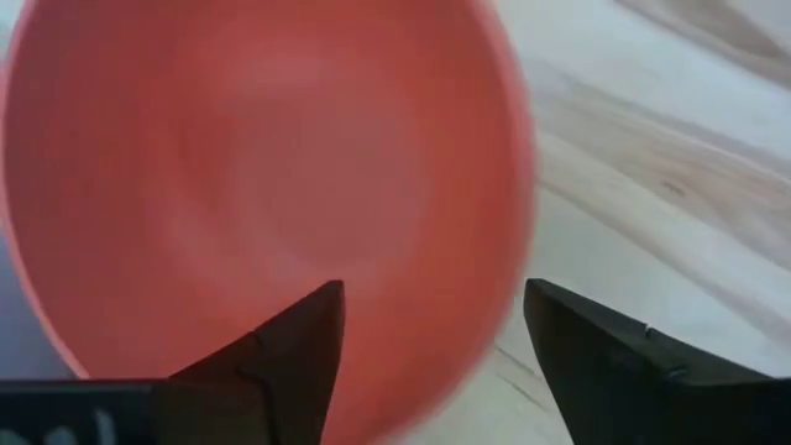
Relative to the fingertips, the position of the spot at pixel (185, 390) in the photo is lower.
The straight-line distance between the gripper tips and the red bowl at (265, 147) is 3.7 inches.
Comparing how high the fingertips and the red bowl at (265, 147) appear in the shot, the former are lower.
